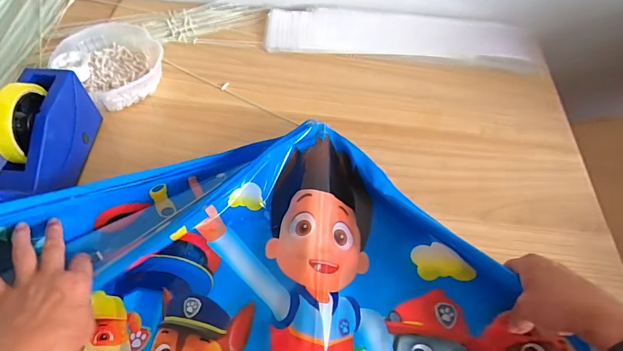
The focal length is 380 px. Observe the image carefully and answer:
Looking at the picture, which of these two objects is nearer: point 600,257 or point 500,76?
point 600,257

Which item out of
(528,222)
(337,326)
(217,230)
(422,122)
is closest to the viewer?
(337,326)

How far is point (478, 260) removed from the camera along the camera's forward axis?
0.427m

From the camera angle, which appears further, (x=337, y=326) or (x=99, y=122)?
(x=99, y=122)

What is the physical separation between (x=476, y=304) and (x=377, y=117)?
0.985ft

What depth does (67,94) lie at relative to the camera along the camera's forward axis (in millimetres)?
447

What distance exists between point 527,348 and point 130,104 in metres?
0.585

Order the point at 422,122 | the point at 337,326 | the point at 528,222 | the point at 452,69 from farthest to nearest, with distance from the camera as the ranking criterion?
the point at 452,69, the point at 422,122, the point at 528,222, the point at 337,326

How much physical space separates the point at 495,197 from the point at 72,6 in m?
0.797

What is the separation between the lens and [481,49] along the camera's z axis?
2.281 ft

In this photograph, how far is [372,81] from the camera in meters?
0.640

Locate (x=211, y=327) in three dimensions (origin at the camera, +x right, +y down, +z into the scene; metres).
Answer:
(-0.106, 0.161, 0.394)

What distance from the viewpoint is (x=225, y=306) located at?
1.335ft

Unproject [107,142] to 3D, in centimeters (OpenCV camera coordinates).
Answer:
(-28.9, -4.6, 52.0)

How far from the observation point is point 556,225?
0.517 metres

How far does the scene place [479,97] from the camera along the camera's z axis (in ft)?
2.081

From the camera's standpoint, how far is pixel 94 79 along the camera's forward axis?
21.77 inches

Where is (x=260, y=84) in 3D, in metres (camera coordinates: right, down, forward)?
(-0.083, -0.145, 0.610)

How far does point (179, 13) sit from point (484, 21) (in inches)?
22.19

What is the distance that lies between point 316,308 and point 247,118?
30.7cm

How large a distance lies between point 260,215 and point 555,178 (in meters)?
0.400

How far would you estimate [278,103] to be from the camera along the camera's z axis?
1.949 ft

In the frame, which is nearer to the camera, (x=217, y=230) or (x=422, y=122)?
(x=217, y=230)
